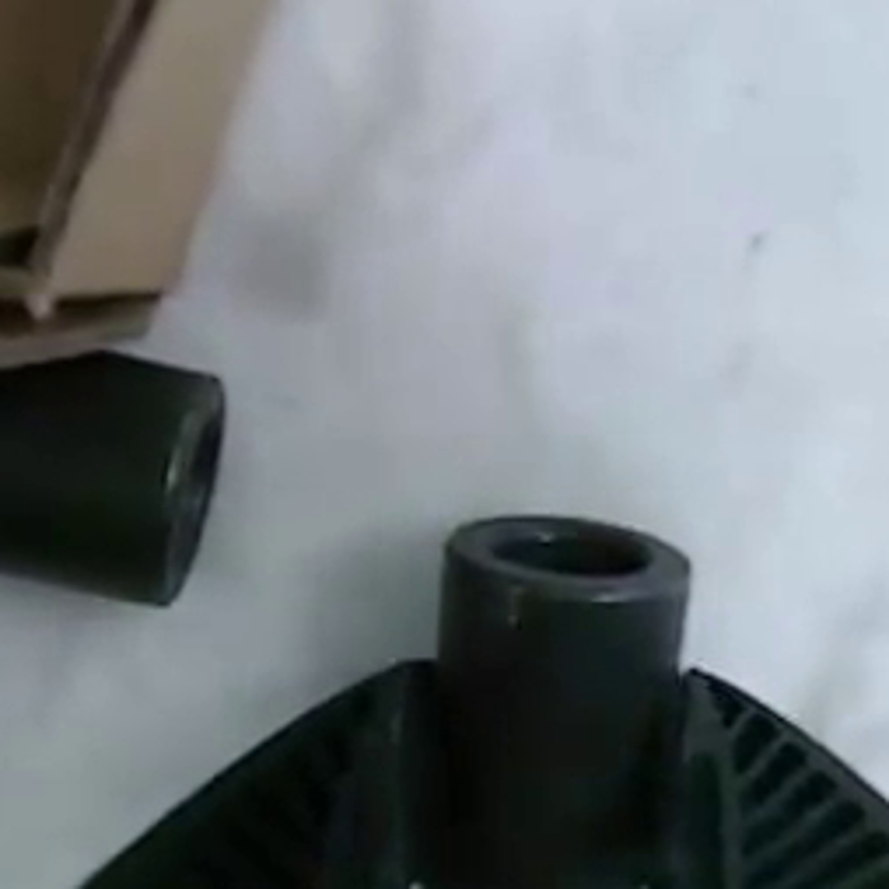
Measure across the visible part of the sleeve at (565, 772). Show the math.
Real size ≈ 1.6 cm
Opposite edges: (447, 763), (667, 780)
Size in the image = sqrt((667 - 447)^2 + (780 - 763)^2) = 221 px
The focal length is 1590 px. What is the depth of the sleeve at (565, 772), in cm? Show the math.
Distance from the camera = focal length * real size / size in the image = 1590 * 1.6 / 221 = 11.5 cm
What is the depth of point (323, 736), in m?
0.11
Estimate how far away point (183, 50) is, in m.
0.11
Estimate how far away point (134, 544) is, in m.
0.11
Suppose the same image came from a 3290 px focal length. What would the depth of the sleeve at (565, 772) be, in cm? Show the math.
Distance from the camera = focal length * real size / size in the image = 3290 * 1.6 / 221 = 23.8 cm
